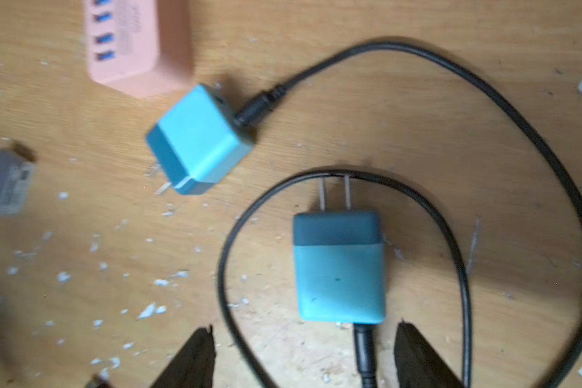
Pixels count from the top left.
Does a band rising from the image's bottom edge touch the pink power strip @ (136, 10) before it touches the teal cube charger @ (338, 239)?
no

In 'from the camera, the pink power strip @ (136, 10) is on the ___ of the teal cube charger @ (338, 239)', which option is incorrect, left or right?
right

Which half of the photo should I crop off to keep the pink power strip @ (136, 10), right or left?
right

